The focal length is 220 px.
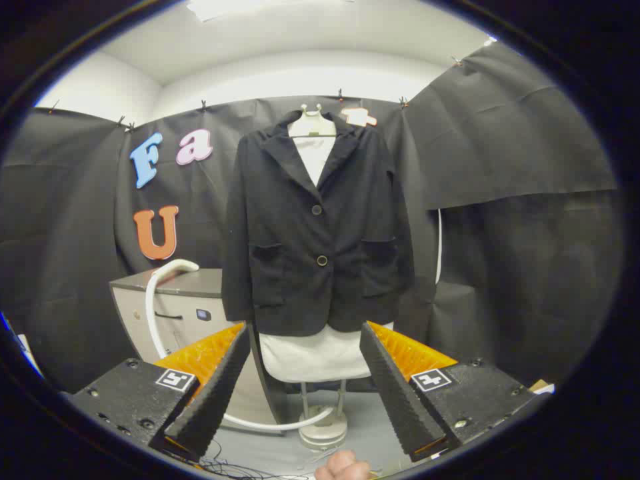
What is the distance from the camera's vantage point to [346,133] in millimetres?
516

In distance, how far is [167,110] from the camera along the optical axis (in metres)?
0.782

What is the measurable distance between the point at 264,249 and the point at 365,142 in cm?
41.8

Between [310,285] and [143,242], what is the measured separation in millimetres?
951

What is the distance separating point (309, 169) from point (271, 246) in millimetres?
237

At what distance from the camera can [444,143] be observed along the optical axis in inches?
29.76

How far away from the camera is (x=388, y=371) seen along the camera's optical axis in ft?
0.292

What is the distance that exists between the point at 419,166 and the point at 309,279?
0.958 m

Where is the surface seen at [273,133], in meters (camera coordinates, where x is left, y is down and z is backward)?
(0.119, -0.327, -0.498)

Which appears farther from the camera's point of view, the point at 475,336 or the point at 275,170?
the point at 475,336

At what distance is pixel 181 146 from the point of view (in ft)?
2.705

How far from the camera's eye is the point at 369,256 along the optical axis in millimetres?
500

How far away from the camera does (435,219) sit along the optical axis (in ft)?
3.302

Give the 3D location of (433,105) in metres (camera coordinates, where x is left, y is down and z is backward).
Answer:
(-0.577, -0.772, -0.738)

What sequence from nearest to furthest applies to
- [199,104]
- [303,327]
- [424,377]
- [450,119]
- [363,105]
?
[424,377] → [303,327] → [450,119] → [199,104] → [363,105]

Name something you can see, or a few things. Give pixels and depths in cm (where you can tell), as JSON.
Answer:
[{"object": "white panel", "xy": [315, 155], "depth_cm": 50.9}, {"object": "dark blazer", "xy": [315, 227], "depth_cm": 48.1}, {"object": "single pale hanger", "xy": [313, 126]}]

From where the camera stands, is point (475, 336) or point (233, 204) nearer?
point (233, 204)

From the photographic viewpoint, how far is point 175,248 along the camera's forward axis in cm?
86.2
